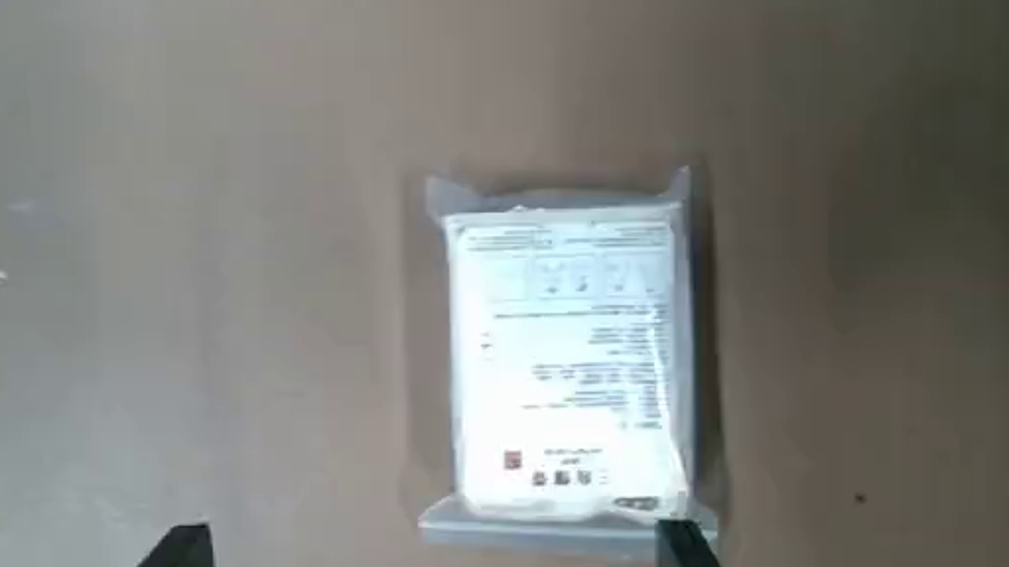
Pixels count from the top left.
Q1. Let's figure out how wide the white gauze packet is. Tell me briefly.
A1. Probably around 7.2 cm.

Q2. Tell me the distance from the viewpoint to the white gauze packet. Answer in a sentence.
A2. The camera is 23.1 cm from the white gauze packet.

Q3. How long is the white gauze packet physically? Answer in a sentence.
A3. My estimate is 10.3 cm.

